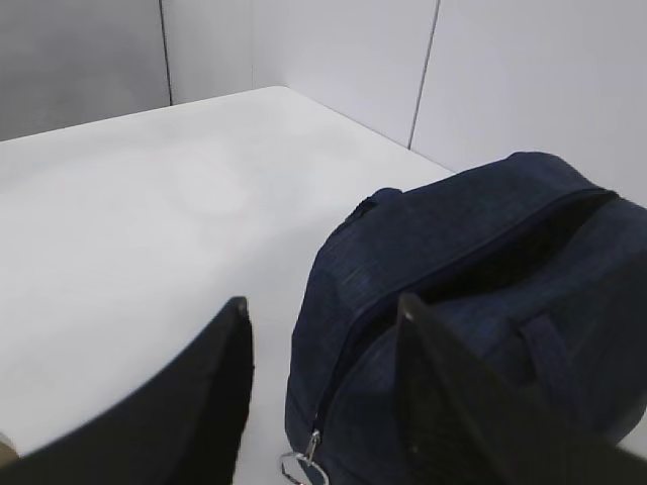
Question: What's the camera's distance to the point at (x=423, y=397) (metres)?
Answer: I'd estimate 0.094 metres.

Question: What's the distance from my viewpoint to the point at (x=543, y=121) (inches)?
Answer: About 24.5 inches from the camera.

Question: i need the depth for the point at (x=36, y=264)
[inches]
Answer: About 19.0 inches.

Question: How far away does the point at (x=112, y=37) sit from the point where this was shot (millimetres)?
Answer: 1201 millimetres, roughly.

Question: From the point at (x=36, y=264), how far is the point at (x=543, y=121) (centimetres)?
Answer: Around 59.0 centimetres, point to point.

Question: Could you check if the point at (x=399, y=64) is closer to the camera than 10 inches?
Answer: no

